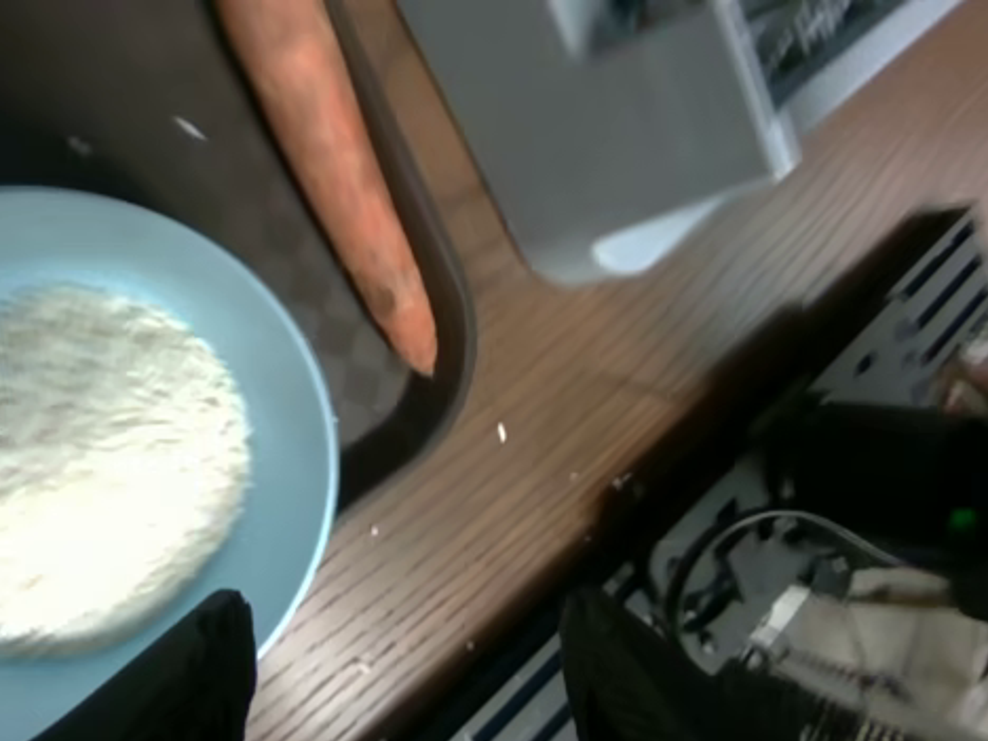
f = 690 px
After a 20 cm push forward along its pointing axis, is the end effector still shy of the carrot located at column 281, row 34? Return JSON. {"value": false}
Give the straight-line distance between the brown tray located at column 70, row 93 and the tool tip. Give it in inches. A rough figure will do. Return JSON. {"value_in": 6}
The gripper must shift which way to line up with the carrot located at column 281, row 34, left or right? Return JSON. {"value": "left"}
